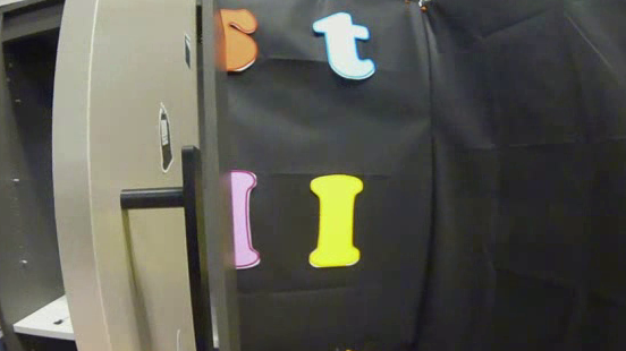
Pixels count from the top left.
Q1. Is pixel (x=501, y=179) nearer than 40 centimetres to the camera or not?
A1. nope

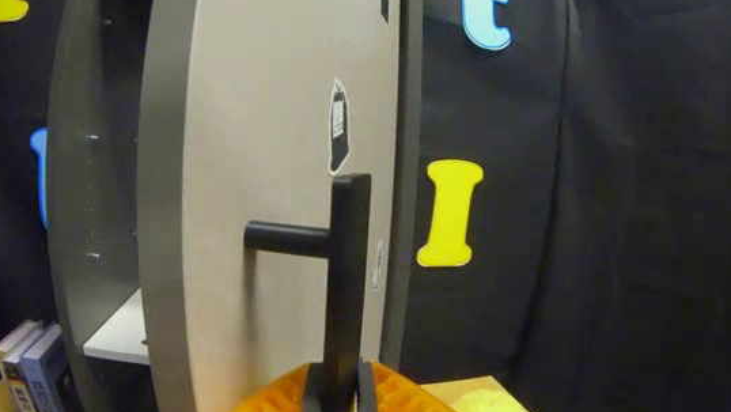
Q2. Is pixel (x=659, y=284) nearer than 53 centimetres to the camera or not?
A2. nope

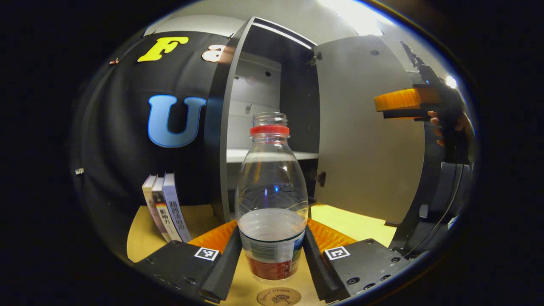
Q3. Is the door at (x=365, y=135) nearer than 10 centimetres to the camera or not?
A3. nope

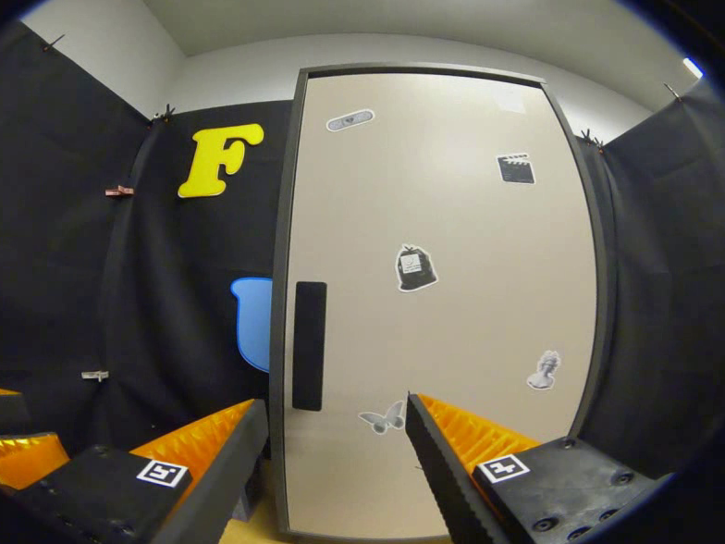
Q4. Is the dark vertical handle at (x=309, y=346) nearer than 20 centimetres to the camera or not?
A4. nope

